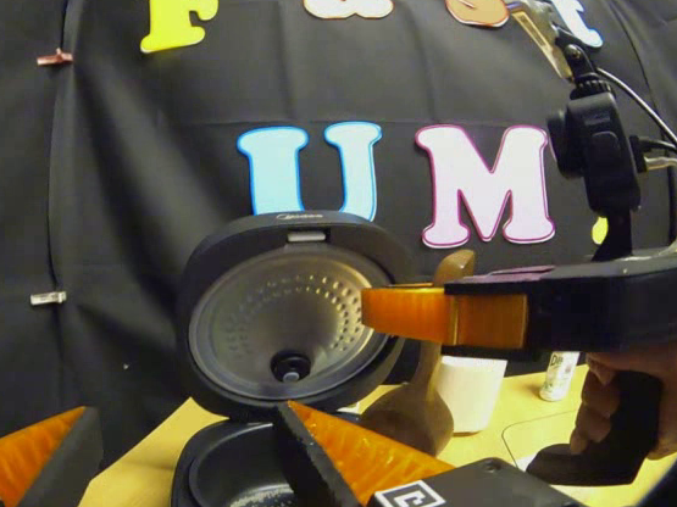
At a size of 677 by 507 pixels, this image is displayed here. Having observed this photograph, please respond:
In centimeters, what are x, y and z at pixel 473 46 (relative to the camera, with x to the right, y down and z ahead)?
(43.1, -58.7, 88.3)

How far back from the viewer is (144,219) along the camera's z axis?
855mm

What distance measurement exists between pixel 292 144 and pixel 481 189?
1.579ft

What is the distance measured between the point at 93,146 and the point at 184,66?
13.68 inches

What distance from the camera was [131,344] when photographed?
34.84 inches

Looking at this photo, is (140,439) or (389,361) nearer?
(389,361)

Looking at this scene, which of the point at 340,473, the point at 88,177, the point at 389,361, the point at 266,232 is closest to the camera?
the point at 340,473

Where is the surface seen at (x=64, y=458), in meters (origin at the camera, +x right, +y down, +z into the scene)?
(-0.072, 0.074, 0.081)

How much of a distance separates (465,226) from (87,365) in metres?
1.045

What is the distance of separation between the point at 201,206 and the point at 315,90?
0.431m

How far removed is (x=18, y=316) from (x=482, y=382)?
967mm

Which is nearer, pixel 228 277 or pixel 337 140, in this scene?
pixel 228 277

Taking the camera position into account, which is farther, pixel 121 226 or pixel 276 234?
pixel 121 226

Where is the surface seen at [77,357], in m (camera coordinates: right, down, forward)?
(-0.657, 0.336, 0.827)

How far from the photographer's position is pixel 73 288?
32.52 inches

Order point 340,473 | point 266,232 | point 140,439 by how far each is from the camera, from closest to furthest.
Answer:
point 340,473
point 266,232
point 140,439

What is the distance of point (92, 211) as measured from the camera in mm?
833

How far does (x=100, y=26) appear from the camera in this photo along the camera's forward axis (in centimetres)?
78.3

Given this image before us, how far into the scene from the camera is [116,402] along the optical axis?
879 mm

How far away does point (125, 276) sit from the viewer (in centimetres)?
87.0

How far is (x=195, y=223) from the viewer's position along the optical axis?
87.8cm

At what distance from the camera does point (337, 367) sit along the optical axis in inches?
17.00

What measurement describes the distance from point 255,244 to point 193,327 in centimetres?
11.4
